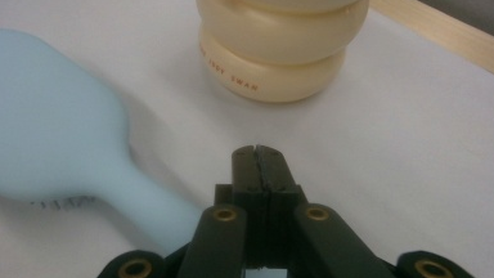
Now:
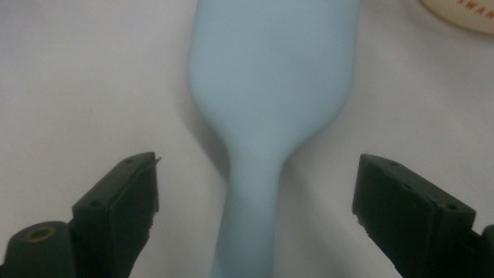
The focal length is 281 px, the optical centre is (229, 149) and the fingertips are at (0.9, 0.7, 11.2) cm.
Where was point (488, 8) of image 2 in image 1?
[250, 83]
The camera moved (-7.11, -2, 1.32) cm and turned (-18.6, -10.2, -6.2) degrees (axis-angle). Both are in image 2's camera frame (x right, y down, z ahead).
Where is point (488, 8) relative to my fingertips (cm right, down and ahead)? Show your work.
Match in image 1: (250, 83)
Lens distortion: small
Without the rotation = (250, 83) rotated by (18.6, 10.2, 6.2) degrees = (323, -24)
Shift in x = 323 - 488 = -165 px
Pixels from centre = 323 - 229 = 94 px
Depth = (focal length · move right - pixels from centre · move ahead) / shift = (281 · (-7.11) - 94 · 1.32) / (-165) = (-1997.91 - 124.08) / (-165) = -2121.99 / (-165) = 12.9 cm
Right of the camera = (x - centre x) · depth / focal length = (488 - 229) · 12.9 / 281 = 11.9 cm
Down from the camera = (y - centre y) · depth / focal length = (8 - 149) · 12.9 / 281 = -6.5 cm
From the fingertips = (right, down, depth) - fingertips = (11.9, -6.5, 12.9) - (0.9, 0.7, 11.2) = (11.0, -7.2, 1.7) cm
Would closing now pinch that exact spot? no
